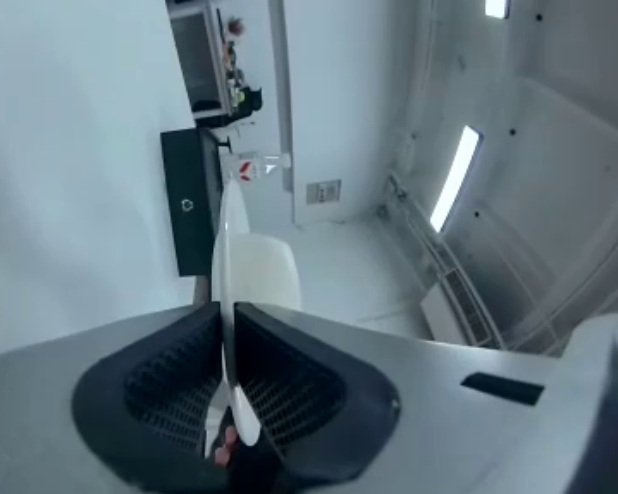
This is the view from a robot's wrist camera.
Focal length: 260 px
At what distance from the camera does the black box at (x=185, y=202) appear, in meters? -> 0.351 m
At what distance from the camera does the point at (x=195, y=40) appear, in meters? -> 1.986 m
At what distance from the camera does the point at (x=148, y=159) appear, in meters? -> 0.283 m
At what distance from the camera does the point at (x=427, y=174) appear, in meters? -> 3.470 m
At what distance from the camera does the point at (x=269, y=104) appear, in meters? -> 2.814 m
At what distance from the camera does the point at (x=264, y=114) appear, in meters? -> 2.898 m
